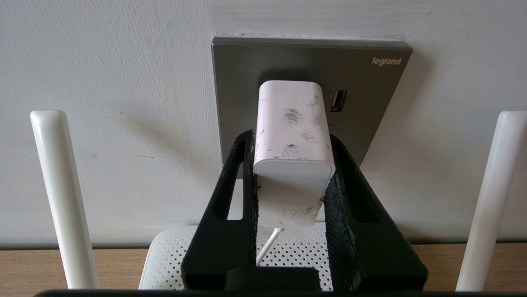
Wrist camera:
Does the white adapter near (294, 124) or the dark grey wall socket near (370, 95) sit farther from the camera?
the dark grey wall socket
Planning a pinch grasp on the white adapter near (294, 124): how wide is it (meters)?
About 0.029 m across.
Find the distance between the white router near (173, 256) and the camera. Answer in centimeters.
The depth is 20.1 cm.
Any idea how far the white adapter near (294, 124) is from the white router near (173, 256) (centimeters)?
15.3 cm
